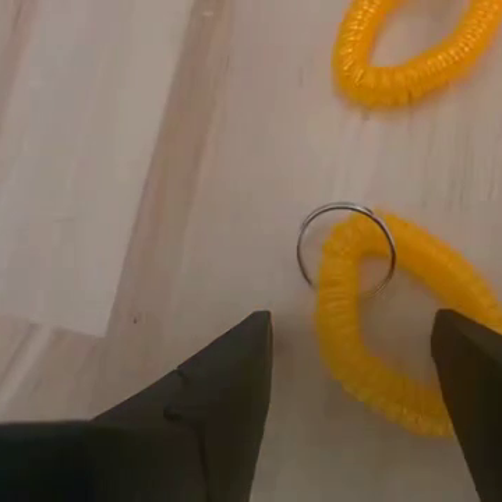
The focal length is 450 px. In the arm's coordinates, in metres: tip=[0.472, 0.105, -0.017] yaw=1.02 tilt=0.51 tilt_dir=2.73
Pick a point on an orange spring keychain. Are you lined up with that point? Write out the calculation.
Orange spring keychain: pixel (396, 321)
Where the gripper would land: (358, 330)
Offset right in the image ≈ 0.008 m
Offset up in the image ≈ 0.002 m
Image right, in the arm's axes = (cos(yaw), sin(yaw)) = (cos(1.02), sin(1.02)) = (0.523, 0.852)
Image up, in the arm's axes = (-sin(yaw), cos(yaw)) = (-0.852, 0.523)
Move = offset right × image right + offset up × image up = 0.008 × (0.523, 0.852) + 0.002 × (-0.852, 0.523) = (0.002, 0.008) m
Goal = tip + move = (0.472, 0.105) + (0.002, 0.008) = (0.474, 0.113) m
Distance to move = √(0.002² + 0.008²) = 0.008 m
Lined up (within 0.02 m)? 0.008 < 0.02, so yes
